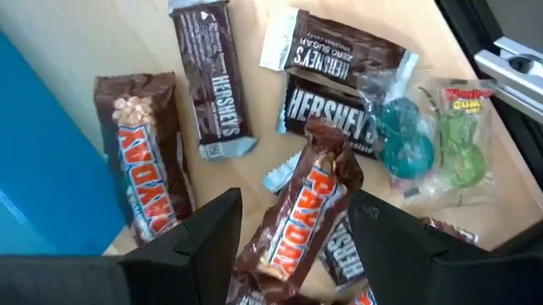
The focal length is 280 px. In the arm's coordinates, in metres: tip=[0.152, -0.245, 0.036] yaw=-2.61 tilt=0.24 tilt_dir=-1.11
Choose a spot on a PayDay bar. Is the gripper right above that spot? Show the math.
PayDay bar: at (299, 211)
Going straight down, the gripper lands at: (292, 187)
Error right in the image: about 0.003 m
Error up in the image: about -0.011 m
Image right, in the arm's axes = (cos(yaw), sin(yaw)) = (cos(-2.61), sin(-2.61)) = (-0.862, -0.507)
Image up, in the arm's axes = (-sin(yaw), cos(yaw)) = (0.507, -0.862)
Move = error right * image right + error up * image up = 0.003 * (-0.862, -0.507) + (-0.011) * (0.507, -0.862) = (-0.008, 0.008) m
New position = tip + move = (0.152, -0.245) + (-0.008, 0.008) = (0.144, -0.237) m
Length of the move = sqrt((-0.008)^2 + 0.008^2) = 0.011 m
Lined up (within 0.02 m)? 0.011 < 0.02, so yes
